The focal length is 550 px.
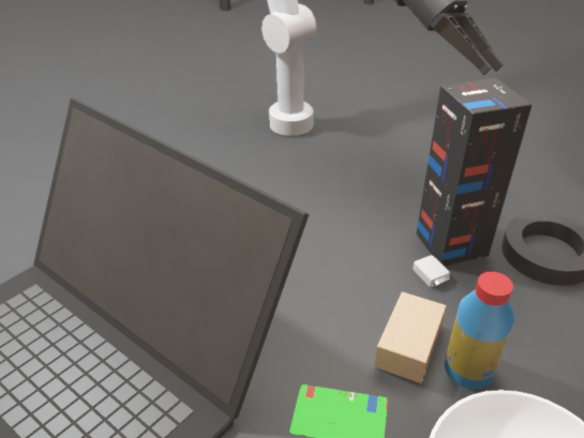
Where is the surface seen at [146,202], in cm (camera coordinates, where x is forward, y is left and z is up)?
(55.5, 14.4, 1.6)

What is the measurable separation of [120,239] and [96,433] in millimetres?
191

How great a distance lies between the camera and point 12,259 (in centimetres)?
69.3

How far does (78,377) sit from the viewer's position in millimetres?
536

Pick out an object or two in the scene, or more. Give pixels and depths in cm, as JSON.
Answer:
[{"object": "box", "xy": [409, 336], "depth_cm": 53.6}, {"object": "card", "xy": [340, 417], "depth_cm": 50.5}]

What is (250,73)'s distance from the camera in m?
1.126

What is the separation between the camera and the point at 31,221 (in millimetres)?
754

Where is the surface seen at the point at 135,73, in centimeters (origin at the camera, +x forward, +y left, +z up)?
(112.9, 31.0, 29.0)

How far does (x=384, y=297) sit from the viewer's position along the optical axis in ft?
2.056

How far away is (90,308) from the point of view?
1.995 ft

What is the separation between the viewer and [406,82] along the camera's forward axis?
1.086 meters

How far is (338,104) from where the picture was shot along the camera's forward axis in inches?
39.95
